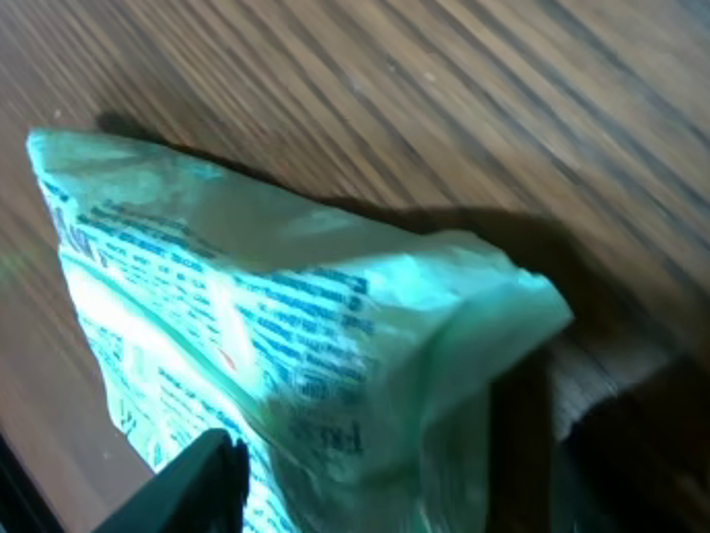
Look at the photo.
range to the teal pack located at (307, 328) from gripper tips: 2.7 cm
